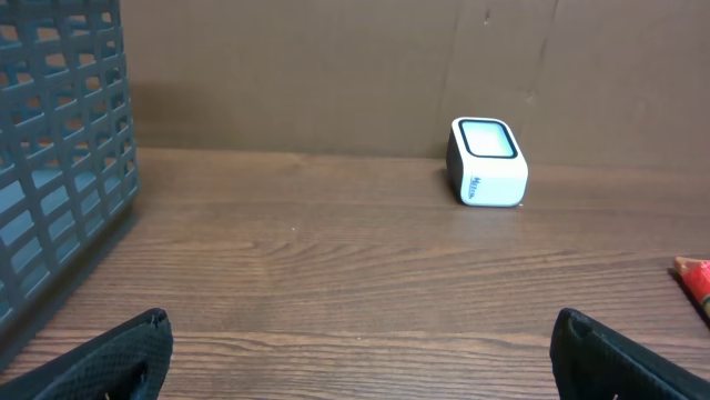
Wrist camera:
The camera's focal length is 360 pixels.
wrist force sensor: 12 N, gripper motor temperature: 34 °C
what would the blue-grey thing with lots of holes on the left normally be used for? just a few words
holding or storing things

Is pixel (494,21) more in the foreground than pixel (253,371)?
No.

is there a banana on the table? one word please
no

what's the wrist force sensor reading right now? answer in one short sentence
the wrist force sensor reads 12 N.

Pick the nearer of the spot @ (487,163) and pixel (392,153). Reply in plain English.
The spot @ (487,163), it seems.

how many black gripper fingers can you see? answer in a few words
two gripper fingers

